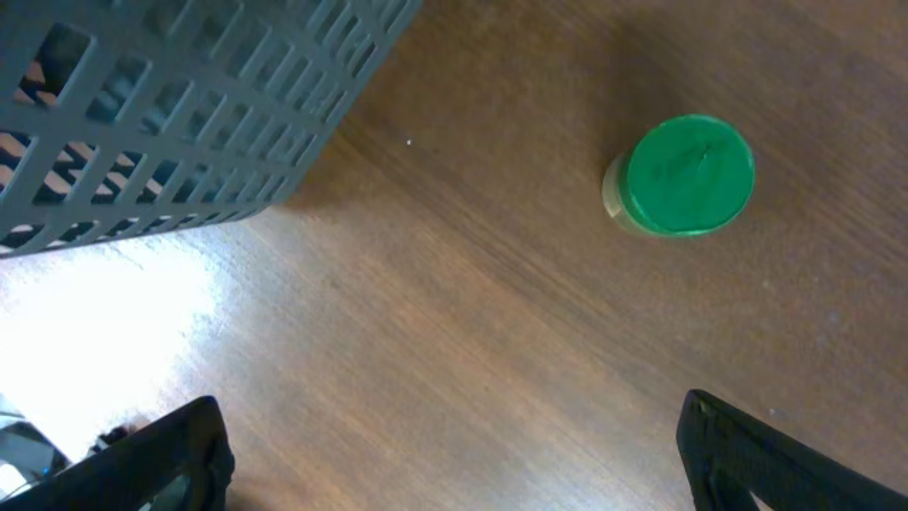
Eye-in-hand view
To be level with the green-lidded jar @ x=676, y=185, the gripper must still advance 6.8 inches.
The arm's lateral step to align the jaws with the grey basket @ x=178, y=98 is 4.3 inches to the left.
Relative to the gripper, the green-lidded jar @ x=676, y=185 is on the right.
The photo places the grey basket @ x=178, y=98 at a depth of 7.1 inches.
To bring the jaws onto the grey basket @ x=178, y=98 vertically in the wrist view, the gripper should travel 1.9 inches up.
